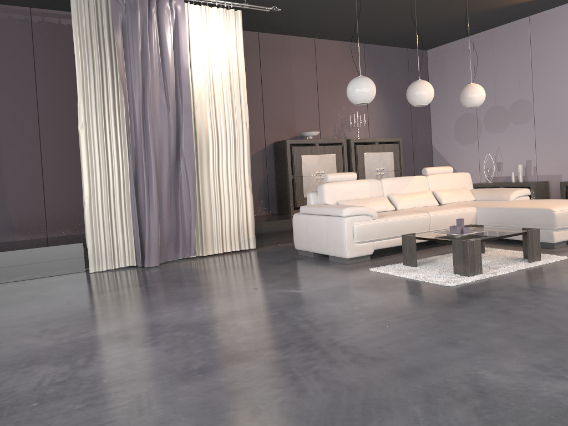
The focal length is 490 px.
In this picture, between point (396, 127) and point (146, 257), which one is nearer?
point (146, 257)

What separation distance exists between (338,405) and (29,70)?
548 cm

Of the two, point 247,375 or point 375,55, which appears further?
point 375,55

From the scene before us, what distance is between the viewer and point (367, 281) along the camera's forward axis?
3.82 metres

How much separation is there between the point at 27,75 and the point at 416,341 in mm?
5318

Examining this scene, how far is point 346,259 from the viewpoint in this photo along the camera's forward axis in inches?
180

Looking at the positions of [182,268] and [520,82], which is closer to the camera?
[182,268]

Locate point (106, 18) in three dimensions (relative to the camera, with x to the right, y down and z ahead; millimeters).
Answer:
(-1824, -1752, 5042)

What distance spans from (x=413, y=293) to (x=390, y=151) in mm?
4872

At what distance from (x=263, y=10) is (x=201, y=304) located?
3924mm

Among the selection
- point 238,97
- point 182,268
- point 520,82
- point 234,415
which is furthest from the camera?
point 520,82

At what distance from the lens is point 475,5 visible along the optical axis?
6645 millimetres

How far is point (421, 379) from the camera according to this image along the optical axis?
6.51ft

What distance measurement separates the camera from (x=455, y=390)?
6.13ft

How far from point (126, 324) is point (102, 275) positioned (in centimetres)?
188

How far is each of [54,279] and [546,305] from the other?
417 cm

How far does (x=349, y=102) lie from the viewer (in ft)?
26.5

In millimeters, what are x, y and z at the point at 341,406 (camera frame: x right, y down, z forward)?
(210, 797, 1796)

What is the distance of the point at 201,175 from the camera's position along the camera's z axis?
5537 millimetres

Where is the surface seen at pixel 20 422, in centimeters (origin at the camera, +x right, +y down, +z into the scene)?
(-98, 87, 182)

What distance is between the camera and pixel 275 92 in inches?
291

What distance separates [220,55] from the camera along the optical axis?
18.7 ft

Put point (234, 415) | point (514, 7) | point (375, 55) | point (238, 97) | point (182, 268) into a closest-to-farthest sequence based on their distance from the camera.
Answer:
1. point (234, 415)
2. point (182, 268)
3. point (238, 97)
4. point (514, 7)
5. point (375, 55)
